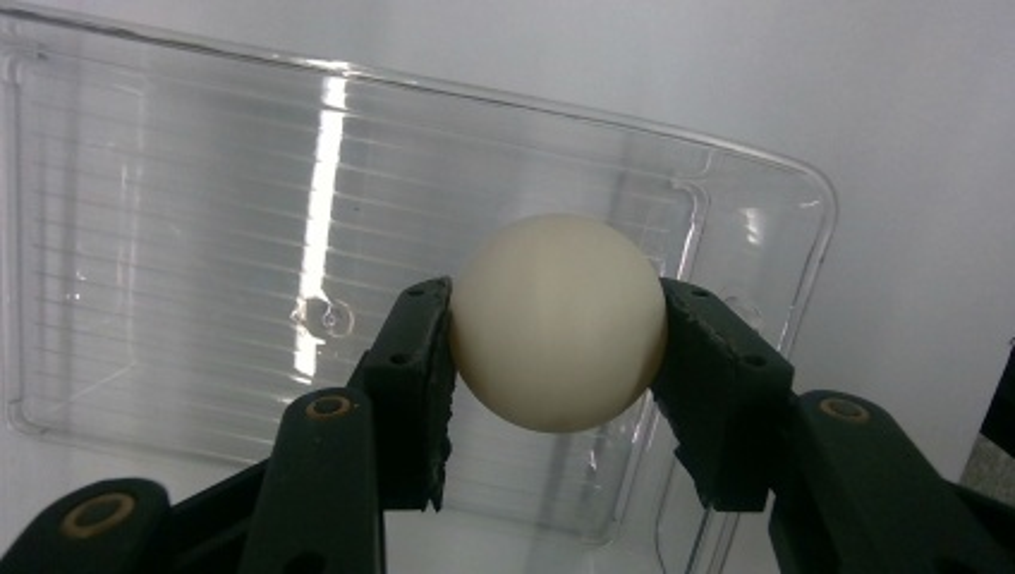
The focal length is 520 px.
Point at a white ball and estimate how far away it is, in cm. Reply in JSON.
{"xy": [558, 304], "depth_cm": 7.7}
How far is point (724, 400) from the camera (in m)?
0.07
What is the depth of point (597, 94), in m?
0.18
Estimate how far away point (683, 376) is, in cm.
7.7
